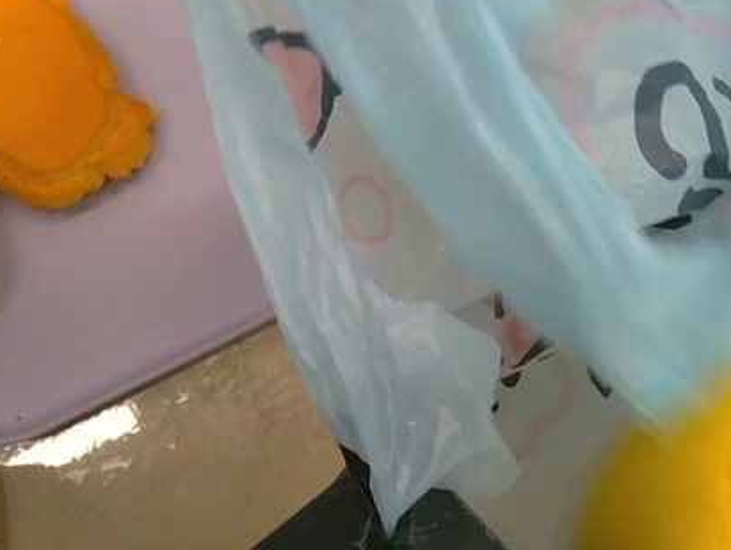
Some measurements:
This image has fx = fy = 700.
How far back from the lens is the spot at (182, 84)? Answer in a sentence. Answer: The depth at the spot at (182, 84) is 341 millimetres.
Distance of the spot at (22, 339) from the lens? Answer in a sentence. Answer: The range from the camera to the spot at (22, 339) is 308 millimetres.
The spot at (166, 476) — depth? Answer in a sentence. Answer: Along the camera's viewing axis, the spot at (166, 476) is 307 millimetres out.
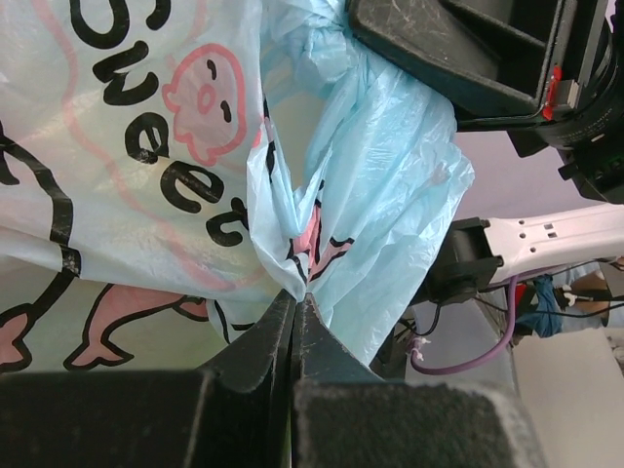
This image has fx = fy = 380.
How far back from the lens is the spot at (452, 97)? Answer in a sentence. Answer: The depth at the spot at (452, 97) is 141 millimetres.
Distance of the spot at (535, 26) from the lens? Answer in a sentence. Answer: The range from the camera to the spot at (535, 26) is 141 millimetres.
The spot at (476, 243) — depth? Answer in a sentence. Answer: Along the camera's viewing axis, the spot at (476, 243) is 419 millimetres out.
